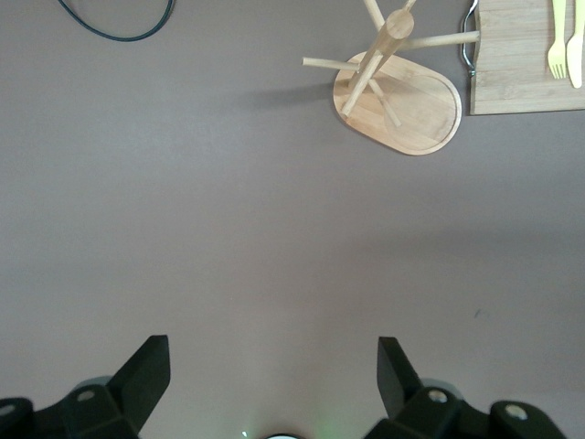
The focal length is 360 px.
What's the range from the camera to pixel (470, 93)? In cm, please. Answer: Approx. 58.7 centimeters.
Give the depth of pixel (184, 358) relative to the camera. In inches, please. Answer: Approx. 27.5 inches.
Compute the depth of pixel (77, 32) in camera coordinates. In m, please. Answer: Approx. 0.587 meters.
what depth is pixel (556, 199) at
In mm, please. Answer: Approx. 617 millimeters.
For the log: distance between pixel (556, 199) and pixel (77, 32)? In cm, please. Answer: Approx. 86.9 centimeters.
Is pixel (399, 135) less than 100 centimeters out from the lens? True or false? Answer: True.
